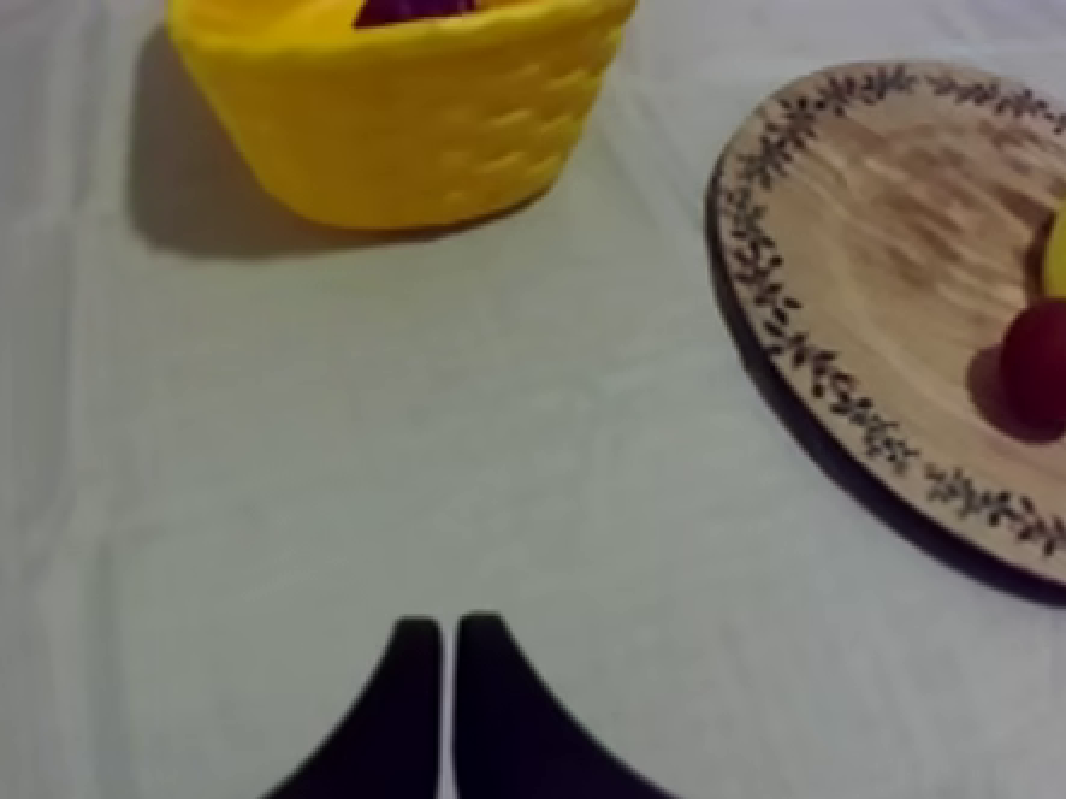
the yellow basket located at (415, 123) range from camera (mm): 337
